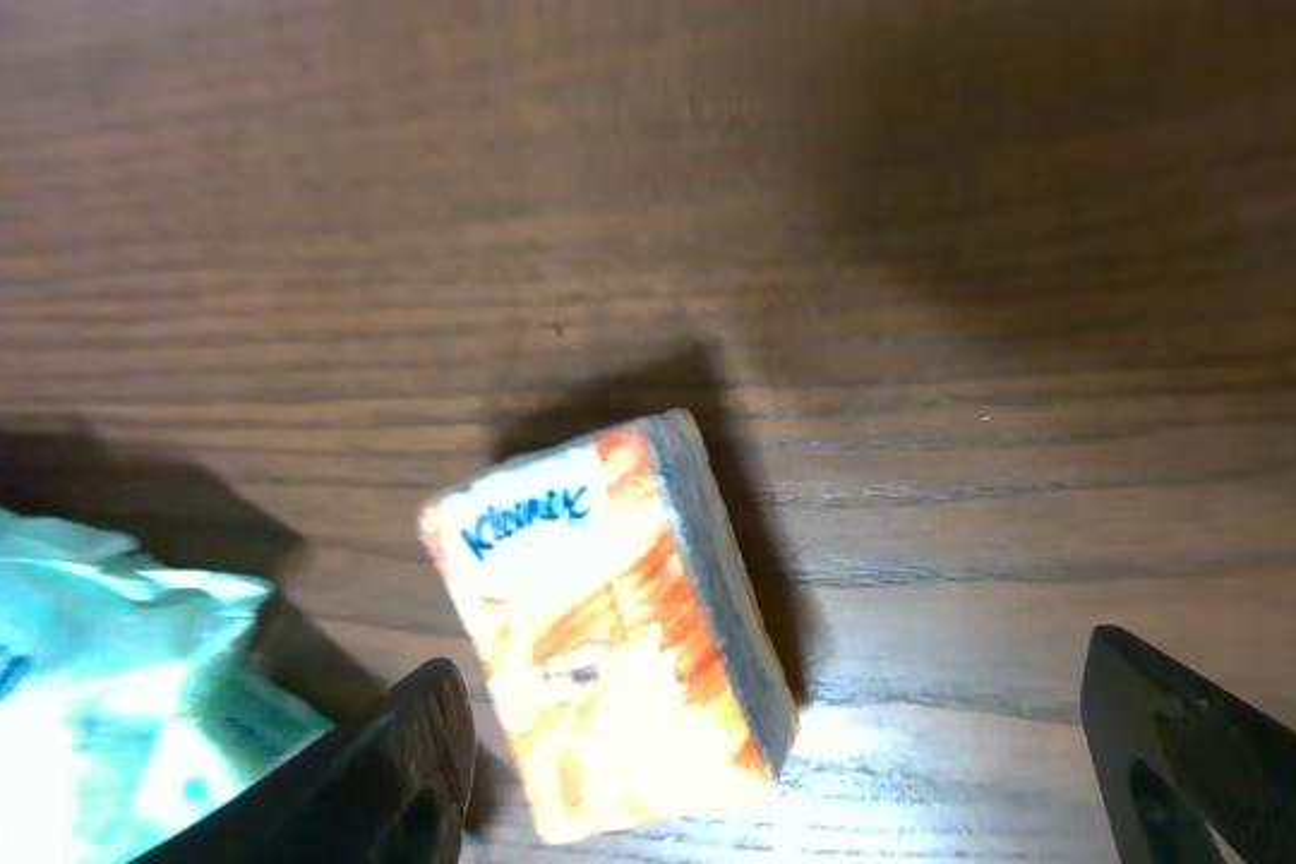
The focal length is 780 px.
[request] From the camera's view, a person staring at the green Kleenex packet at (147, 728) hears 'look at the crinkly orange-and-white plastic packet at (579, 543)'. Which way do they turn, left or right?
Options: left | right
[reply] right
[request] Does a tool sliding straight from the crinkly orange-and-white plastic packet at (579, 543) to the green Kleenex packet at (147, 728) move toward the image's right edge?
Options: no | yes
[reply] no
